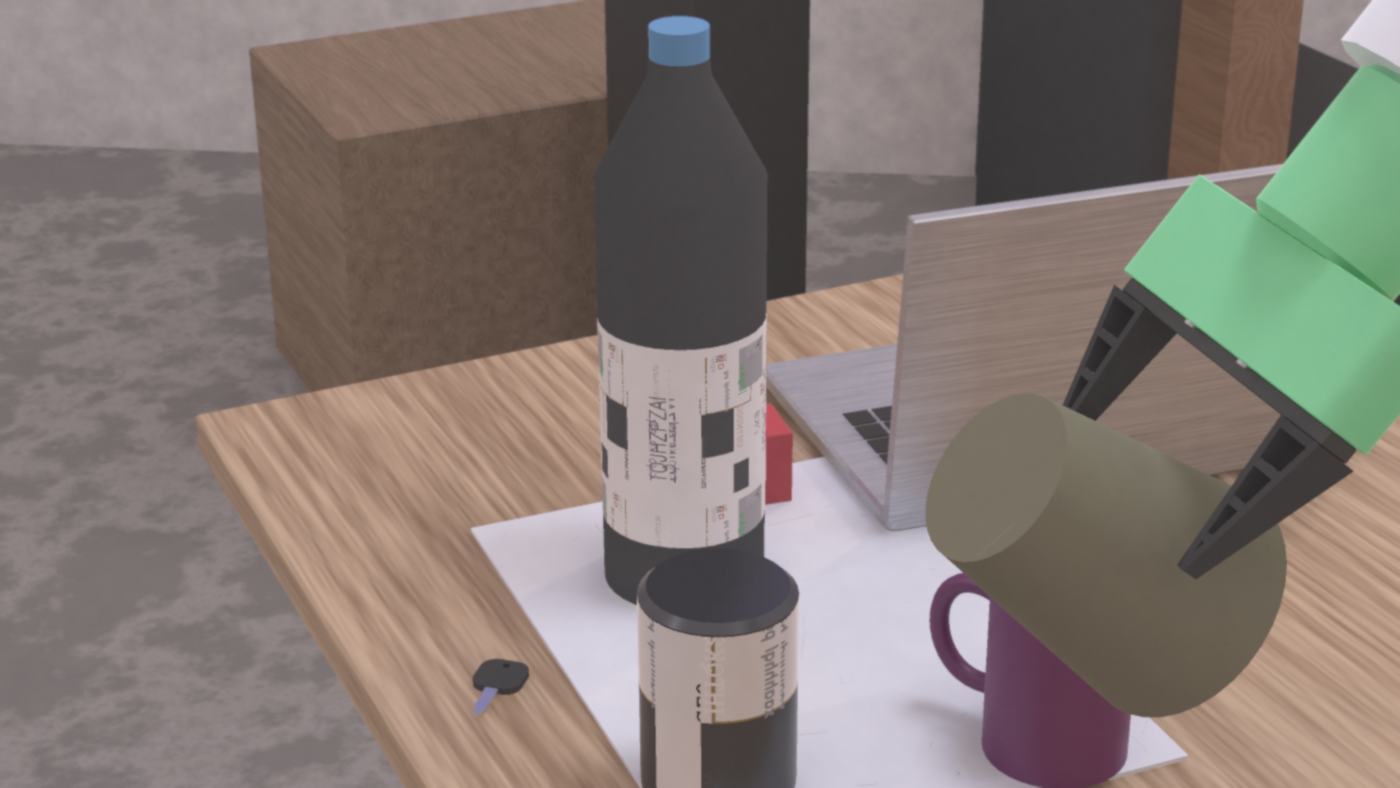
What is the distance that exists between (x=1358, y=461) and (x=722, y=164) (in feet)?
1.585

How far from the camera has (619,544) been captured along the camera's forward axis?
1.272m

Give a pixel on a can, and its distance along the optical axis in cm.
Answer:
(718, 672), 106.2 cm

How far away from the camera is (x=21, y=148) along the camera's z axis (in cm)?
445.6

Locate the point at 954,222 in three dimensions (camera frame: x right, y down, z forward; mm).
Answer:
(133, -90, 1248)

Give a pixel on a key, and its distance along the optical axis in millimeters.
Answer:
(497, 681), 1211 millimeters

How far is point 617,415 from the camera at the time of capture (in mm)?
1237

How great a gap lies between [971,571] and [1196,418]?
623 mm

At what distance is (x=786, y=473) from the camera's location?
54.00 inches

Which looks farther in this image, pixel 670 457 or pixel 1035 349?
pixel 1035 349

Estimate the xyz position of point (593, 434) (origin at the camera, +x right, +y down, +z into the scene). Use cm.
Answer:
(-6.5, 2.5, 146.4)

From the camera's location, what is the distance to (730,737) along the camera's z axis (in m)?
1.078

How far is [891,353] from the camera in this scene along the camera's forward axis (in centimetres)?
153.2

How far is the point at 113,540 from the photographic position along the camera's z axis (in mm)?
3134

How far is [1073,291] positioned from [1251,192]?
11.2cm

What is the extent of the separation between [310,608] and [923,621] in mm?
332

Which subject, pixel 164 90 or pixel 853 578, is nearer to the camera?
pixel 853 578

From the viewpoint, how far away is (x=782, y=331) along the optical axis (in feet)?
5.239

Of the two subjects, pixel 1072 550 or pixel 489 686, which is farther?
pixel 489 686
